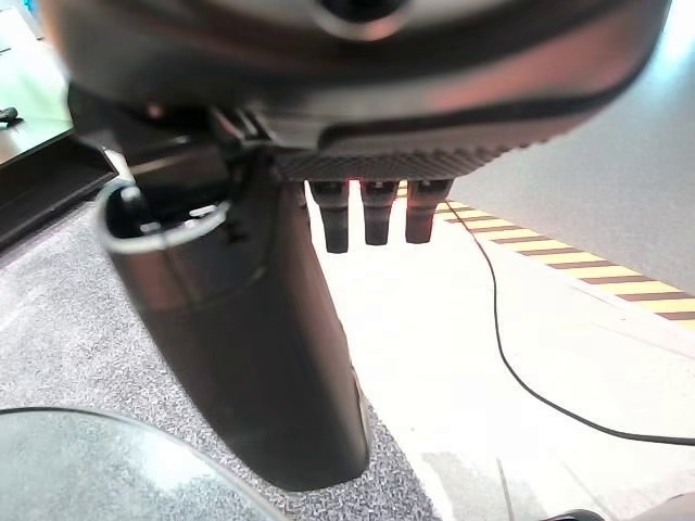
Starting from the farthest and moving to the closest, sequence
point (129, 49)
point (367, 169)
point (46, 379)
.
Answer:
point (46, 379), point (367, 169), point (129, 49)

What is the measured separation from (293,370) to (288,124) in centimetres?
4.4

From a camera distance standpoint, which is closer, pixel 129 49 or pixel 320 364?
pixel 129 49

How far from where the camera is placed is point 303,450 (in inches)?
2.90

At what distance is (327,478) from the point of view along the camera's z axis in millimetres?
83

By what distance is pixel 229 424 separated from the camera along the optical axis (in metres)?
0.068

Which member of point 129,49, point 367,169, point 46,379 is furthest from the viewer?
point 46,379

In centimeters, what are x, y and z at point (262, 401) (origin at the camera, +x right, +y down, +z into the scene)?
(-1.7, 2.6, 6.5)

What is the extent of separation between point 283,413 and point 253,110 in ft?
0.184

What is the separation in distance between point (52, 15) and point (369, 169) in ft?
0.156

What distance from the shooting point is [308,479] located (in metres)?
0.080

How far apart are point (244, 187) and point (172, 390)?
60.5cm

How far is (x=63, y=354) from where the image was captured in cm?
66.9

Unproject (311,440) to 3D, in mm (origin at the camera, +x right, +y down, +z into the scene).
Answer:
(-8, 37, 73)

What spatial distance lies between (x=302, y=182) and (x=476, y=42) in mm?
37

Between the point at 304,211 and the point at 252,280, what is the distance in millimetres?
21

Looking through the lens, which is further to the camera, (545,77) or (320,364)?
(320,364)

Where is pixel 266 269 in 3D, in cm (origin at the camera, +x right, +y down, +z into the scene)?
(-1.4, 0.0, 5.6)

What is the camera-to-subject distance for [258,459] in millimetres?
75

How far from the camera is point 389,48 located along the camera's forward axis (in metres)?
0.042

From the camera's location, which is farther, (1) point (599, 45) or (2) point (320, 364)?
(2) point (320, 364)

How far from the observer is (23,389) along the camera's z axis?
626 millimetres

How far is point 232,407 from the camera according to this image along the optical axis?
65 mm
